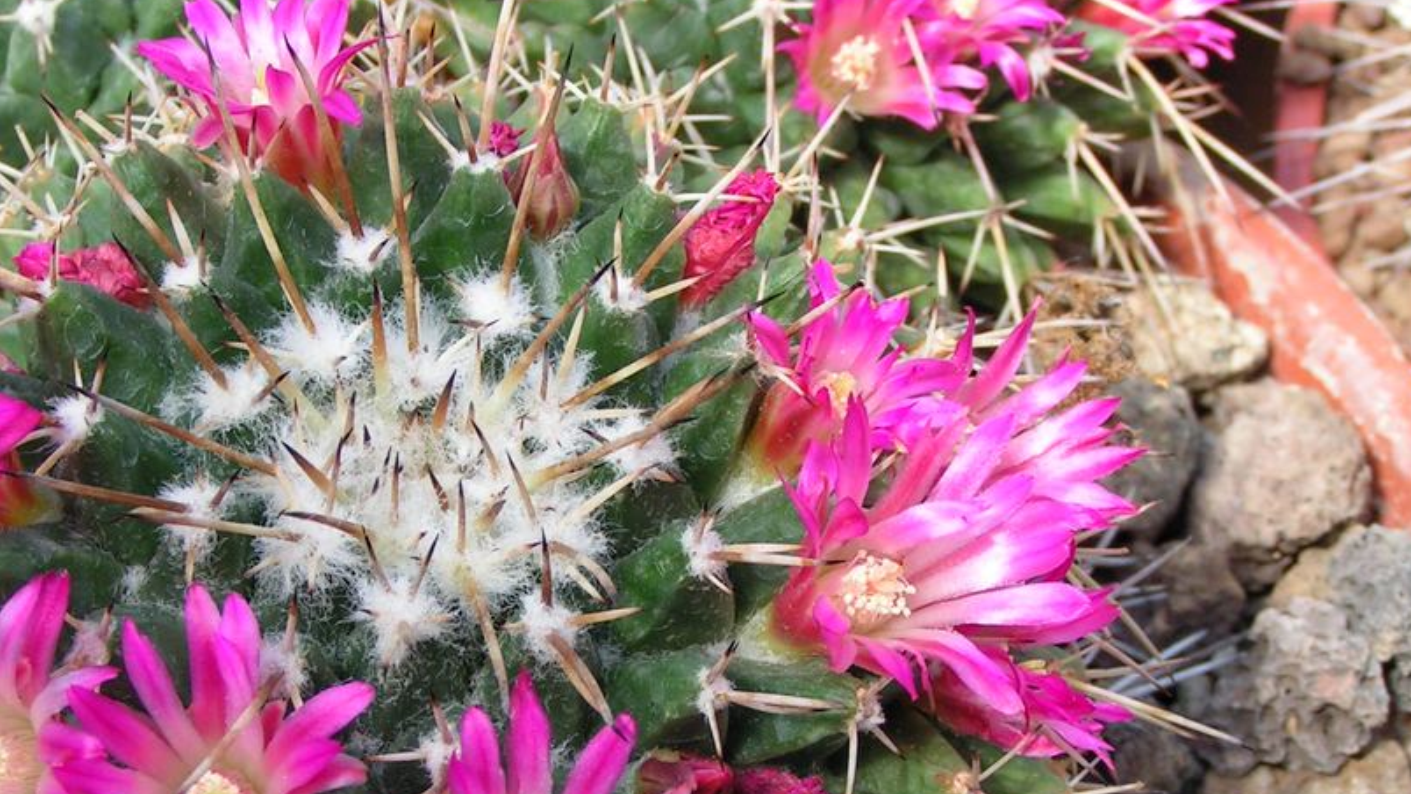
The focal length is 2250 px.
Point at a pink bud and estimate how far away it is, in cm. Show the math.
Position in the image: (727, 236)
Edges: (685, 306), (764, 173)
Apparent size = sqrt((764 - 685)^2 + (306 - 173)^2) = 155 px
True size: about 1.0 cm
Distance from the camera = focal length * true size / apparent size = 2250 * 1.0 / 155 = 14.5 cm
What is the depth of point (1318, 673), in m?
0.190
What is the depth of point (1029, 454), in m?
0.147
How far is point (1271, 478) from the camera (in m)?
0.202
